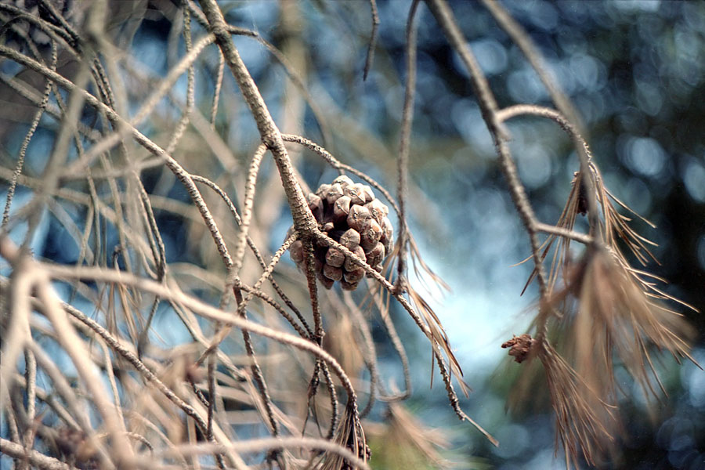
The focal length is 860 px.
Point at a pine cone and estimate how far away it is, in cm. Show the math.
Pixel: (348, 230)
Endpoints: (331, 287), (356, 183)
Apparent span = sqrt((356 - 331)**2 + (287 - 183)**2) = 107 px
Real span ~ 5.3 cm
Depth = focal length * real span / apparent span = 860 * 5.3 / 107 = 42.6 cm
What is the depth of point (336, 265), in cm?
41.4
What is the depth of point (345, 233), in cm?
41.9
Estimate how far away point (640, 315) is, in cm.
33.6
